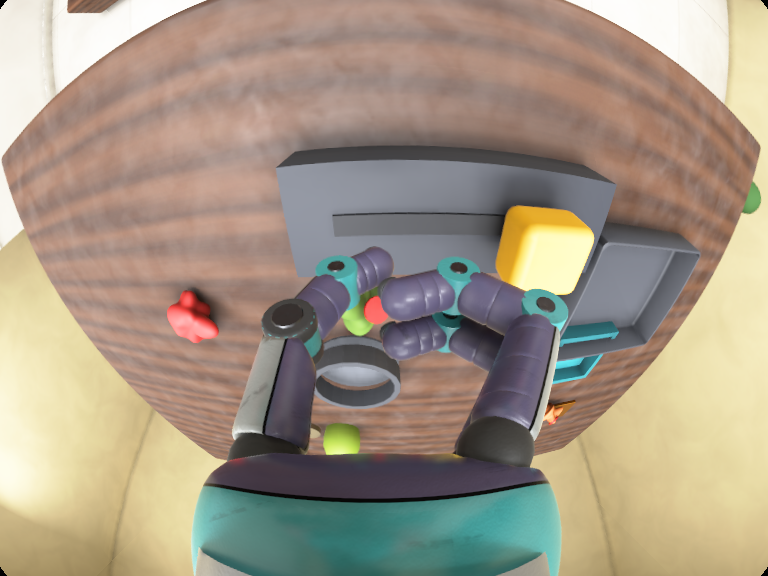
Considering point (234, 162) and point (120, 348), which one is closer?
point (234, 162)

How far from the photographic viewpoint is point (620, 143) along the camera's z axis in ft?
0.611

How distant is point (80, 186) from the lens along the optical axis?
0.187 meters

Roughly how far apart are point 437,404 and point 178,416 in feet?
2.130

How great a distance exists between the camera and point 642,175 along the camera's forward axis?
0.203 meters

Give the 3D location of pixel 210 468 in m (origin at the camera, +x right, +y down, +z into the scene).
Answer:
(-1.697, 1.766, 2.045)

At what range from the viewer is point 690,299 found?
12.99 inches

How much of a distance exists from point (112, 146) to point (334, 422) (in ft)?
1.831

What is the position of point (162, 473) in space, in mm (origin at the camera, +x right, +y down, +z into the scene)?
(-2288, 1916, 1875)

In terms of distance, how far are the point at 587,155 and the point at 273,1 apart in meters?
0.295

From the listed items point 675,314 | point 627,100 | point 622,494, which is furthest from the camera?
point 622,494

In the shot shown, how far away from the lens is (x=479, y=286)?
0.259ft

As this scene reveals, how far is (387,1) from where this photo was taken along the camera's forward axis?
0.427ft

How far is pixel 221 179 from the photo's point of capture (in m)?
0.214

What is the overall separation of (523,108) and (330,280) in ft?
0.694

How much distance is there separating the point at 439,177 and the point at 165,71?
0.251 meters

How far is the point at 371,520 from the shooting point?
0.029m

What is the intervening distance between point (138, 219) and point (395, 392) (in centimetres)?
37.7

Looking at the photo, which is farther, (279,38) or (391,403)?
(391,403)

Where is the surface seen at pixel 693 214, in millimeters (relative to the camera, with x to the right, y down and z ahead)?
(437, -104, 222)

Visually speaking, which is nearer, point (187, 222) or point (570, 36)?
point (570, 36)

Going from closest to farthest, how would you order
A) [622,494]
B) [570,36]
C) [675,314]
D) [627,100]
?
[570,36] < [627,100] < [675,314] < [622,494]

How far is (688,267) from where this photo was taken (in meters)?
0.230
